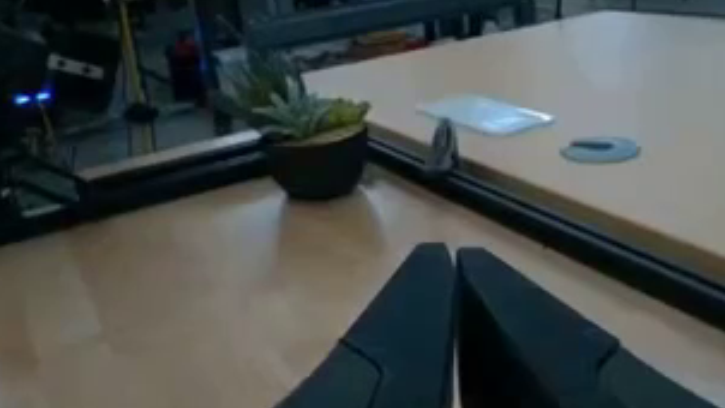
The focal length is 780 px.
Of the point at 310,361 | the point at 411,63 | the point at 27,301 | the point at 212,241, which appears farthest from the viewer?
the point at 411,63

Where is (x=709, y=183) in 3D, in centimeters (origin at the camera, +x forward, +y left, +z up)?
(64.5, -28.8, 1.7)

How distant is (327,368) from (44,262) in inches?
24.94

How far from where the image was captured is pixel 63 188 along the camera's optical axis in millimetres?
732

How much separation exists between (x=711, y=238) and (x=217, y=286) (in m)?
0.355

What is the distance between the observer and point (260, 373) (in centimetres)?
46.0

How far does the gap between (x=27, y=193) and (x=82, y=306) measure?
0.215 m

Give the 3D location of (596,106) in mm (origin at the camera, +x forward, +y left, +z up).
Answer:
(893, -270, 113)

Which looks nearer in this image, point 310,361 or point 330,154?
point 310,361

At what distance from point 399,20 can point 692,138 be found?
1.920 m

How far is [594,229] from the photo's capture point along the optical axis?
559 millimetres

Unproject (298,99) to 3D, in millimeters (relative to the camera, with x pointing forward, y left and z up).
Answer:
(685, 55, 92)

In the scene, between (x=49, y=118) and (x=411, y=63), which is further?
(x=411, y=63)

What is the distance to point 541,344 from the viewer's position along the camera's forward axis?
7.7 centimetres

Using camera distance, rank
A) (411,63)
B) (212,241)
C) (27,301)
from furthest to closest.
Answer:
(411,63)
(212,241)
(27,301)

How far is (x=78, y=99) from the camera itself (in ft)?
1.981

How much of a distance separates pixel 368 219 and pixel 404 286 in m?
0.562

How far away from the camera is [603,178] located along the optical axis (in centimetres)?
68.1

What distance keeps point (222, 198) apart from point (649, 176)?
15.22 inches

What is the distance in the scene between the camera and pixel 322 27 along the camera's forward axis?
2.506 m

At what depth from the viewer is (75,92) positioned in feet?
1.976

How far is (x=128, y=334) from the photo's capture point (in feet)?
1.713
